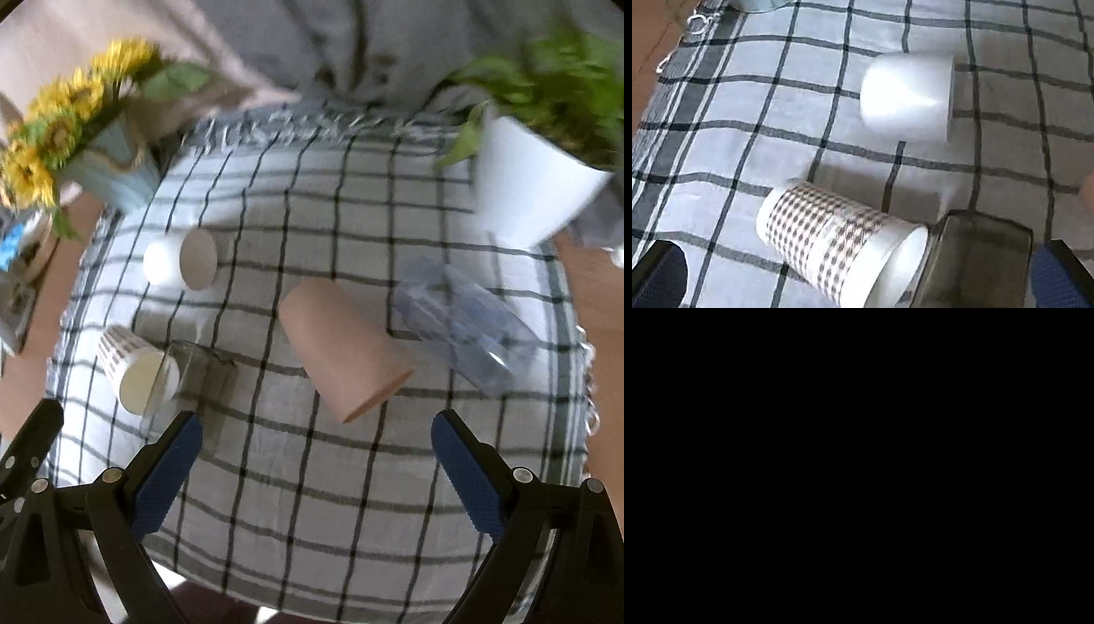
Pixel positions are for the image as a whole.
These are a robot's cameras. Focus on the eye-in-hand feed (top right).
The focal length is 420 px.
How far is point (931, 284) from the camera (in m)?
0.27
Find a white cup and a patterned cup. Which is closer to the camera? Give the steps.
White cup: at (908, 95), depth ≈ 28.8 cm
Patterned cup: at (840, 252), depth ≈ 22.6 cm
Compare the depths: 22.6 < 28.8
Closer to the camera: patterned cup
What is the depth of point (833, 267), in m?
0.23
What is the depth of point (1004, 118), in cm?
33.7
